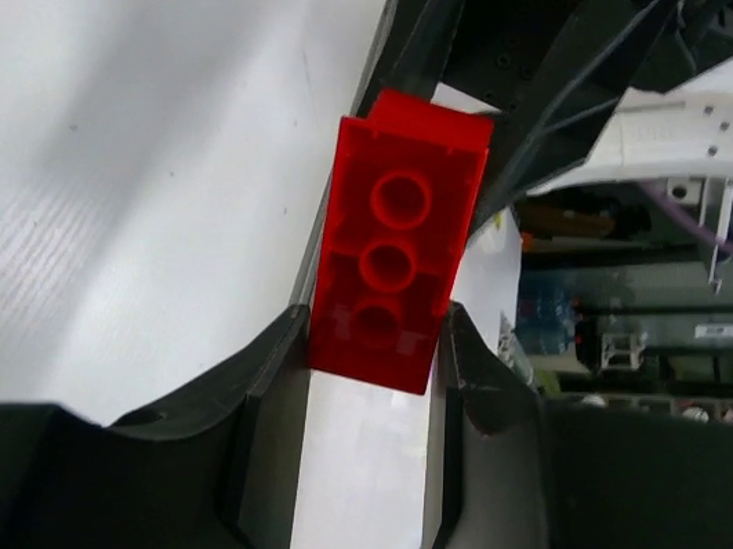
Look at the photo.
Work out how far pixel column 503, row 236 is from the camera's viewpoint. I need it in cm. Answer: around 99.4 cm
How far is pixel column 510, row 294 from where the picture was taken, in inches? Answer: around 40.0 in
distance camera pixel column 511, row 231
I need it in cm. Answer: around 105.3 cm
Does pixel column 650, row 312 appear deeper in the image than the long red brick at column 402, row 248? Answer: yep
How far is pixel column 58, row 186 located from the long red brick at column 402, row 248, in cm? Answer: around 21.1 cm
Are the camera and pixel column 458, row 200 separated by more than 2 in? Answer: yep
